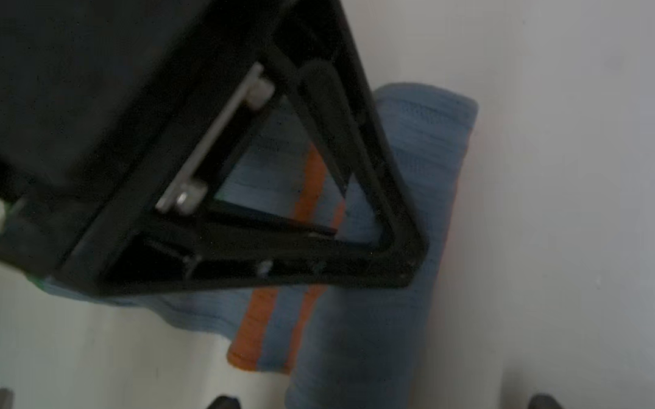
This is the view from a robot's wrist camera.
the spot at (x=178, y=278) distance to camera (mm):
73
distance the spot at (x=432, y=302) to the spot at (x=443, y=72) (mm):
71
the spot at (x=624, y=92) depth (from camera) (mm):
101
